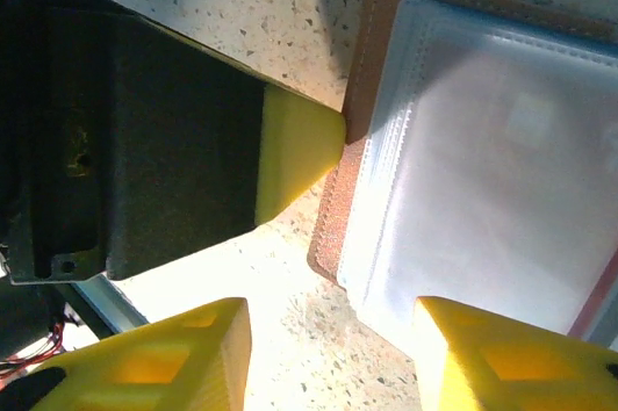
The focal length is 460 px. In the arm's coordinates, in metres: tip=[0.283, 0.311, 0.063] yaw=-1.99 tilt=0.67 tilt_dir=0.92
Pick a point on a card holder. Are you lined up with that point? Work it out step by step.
Card holder: at (360, 88)
Where the gripper would land if it went straight down: (421, 241)
Offset right in the picture ≈ -0.026 m
Offset up in the picture ≈ 0.038 m
Picture right, in the arm's axes = (cos(yaw), sin(yaw)) = (cos(-1.99), sin(-1.99)) = (-0.407, -0.913)
Picture up, in the arm's axes = (-sin(yaw), cos(yaw)) = (0.913, -0.407)
Move = offset right × picture right + offset up × picture up = -0.026 × (-0.407, -0.913) + 0.038 × (0.913, -0.407) = (0.045, 0.008) m
Target = tip + move = (0.283, 0.311) + (0.045, 0.008) = (0.328, 0.319) m
Length of the move = √(0.045² + 0.008²) = 0.046 m
Lined up (within 0.02 m)? 0.046 ≥ 0.02, so no
